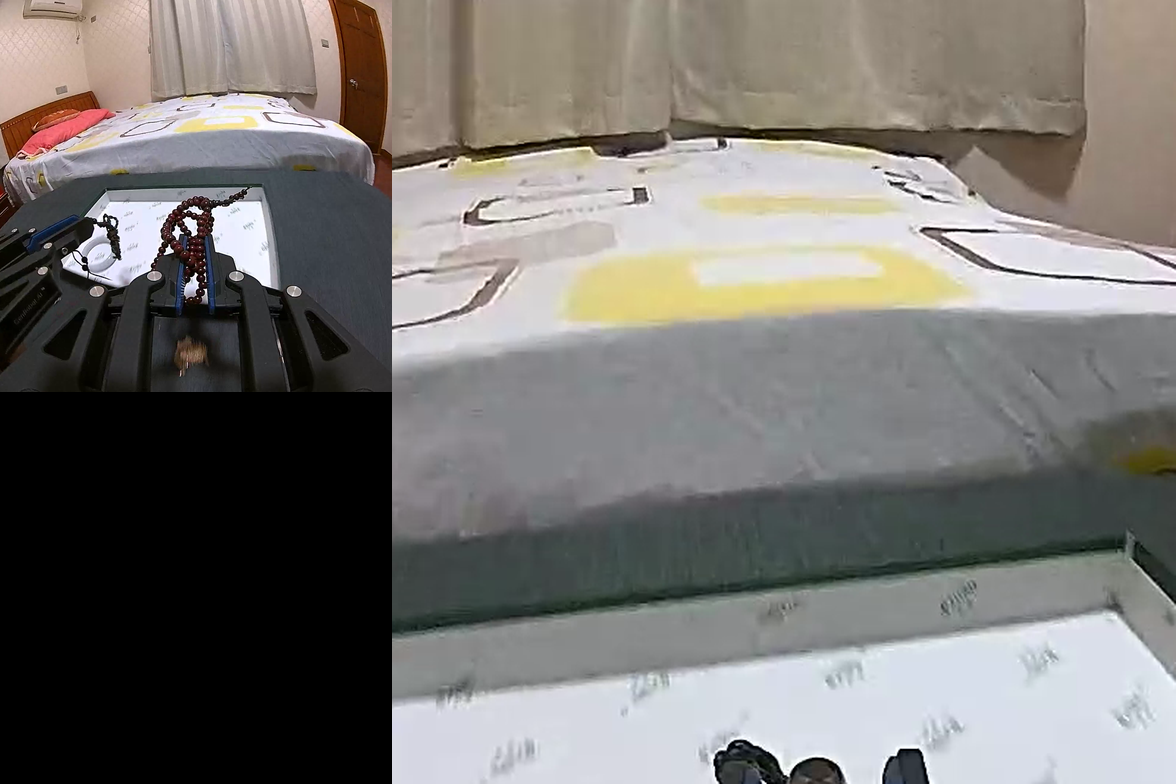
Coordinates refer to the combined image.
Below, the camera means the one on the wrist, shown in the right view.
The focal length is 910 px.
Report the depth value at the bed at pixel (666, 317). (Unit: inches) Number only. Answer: 20.7
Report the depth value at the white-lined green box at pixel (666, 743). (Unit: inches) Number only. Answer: 11.3
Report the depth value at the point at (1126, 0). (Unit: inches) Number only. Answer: 74.1
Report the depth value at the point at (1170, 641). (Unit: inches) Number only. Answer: 12.4
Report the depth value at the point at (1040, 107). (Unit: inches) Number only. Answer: 74.5
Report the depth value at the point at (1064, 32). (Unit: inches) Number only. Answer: 72.5
